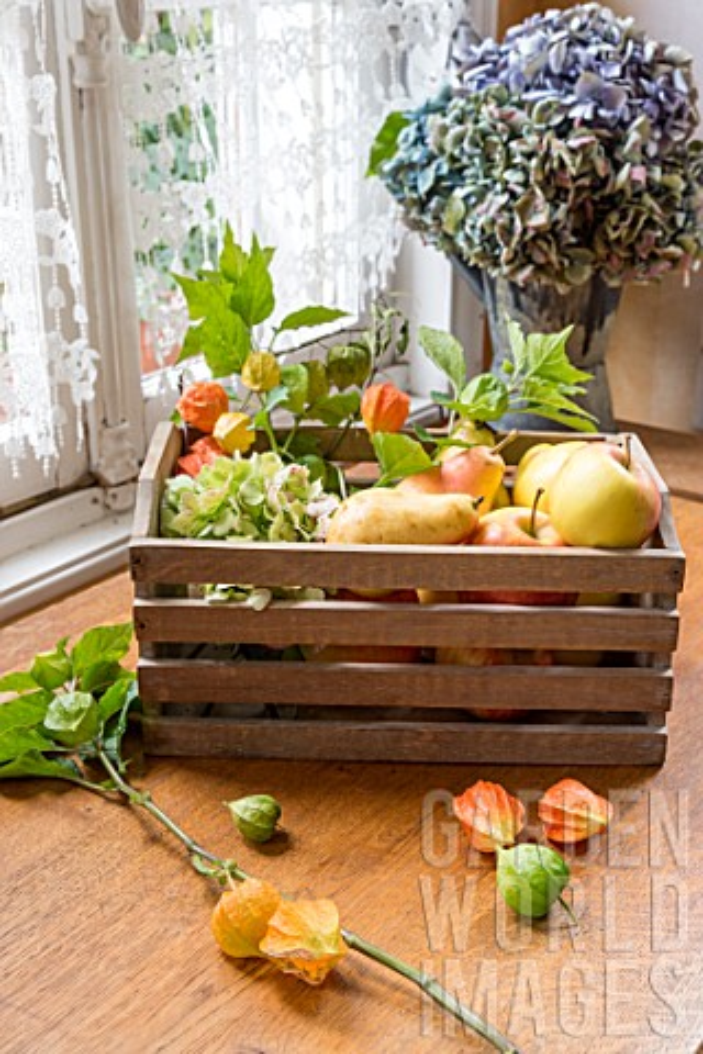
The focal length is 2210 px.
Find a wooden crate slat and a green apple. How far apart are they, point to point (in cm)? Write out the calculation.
Wooden crate slat: pixel (407, 565), depth ≈ 142.8 cm
Green apple: pixel (605, 499), depth ≈ 143.0 cm
Difference in the image plane ≈ 13.5 cm
Depth difference = 143.0 − 142.8 = 0.2 cm
Straight-line distance = √(difference in the image plane² + depth difference²) = √(13.5² + 0.2²) = 13.5 cm
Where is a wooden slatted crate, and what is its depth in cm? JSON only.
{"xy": [400, 692], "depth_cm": 145.9}
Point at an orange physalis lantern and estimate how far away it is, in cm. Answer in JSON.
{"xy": [304, 938], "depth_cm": 128.7}
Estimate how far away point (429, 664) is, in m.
1.47
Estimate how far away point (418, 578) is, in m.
1.43
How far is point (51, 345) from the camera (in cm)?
173.8
